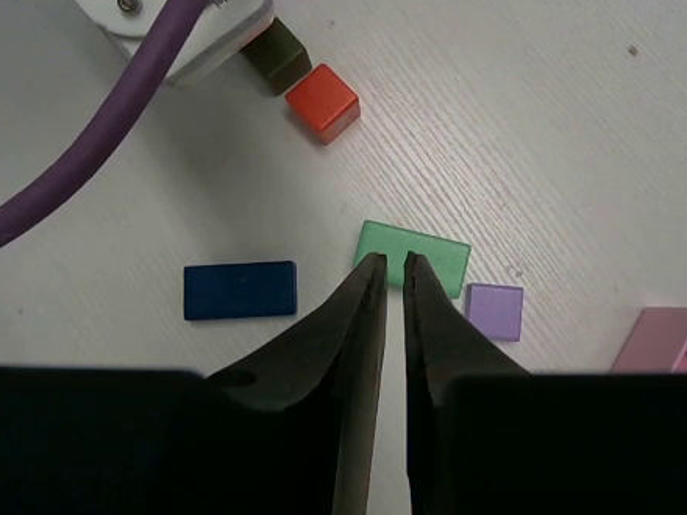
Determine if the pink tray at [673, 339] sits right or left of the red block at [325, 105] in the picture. right
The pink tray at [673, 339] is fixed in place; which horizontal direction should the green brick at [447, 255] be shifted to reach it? right
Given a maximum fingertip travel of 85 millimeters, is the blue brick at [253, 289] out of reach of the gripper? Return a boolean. true
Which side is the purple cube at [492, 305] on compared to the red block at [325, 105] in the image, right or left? right
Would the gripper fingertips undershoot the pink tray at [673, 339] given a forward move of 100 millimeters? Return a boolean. false
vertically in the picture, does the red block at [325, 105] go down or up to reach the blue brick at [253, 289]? down
